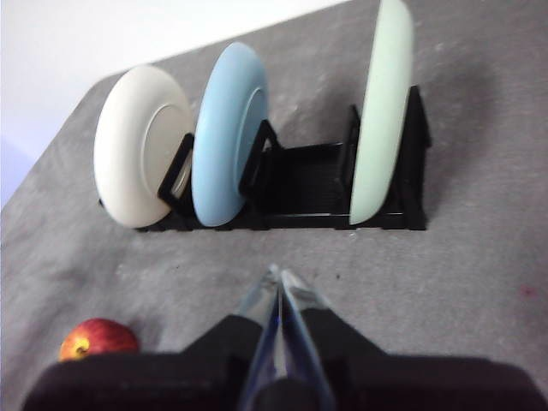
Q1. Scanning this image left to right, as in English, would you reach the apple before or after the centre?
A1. before

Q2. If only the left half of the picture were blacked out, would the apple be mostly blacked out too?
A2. yes

